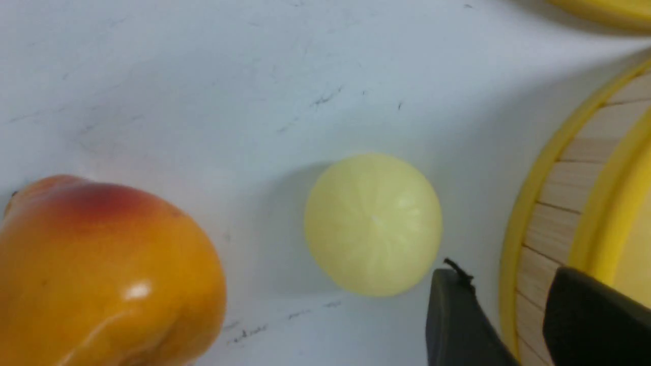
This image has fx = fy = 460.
From the camera, how far is the point at (299, 176)? I need it in centimetres.
20.2

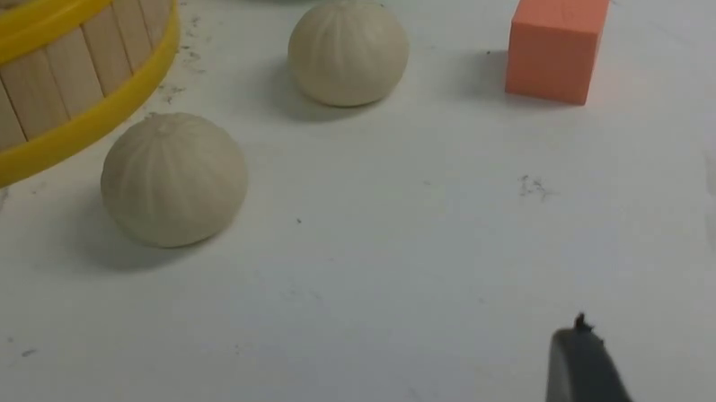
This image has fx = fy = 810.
From the camera, how far is the point at (224, 91)? I need it in centimetres.
36.0

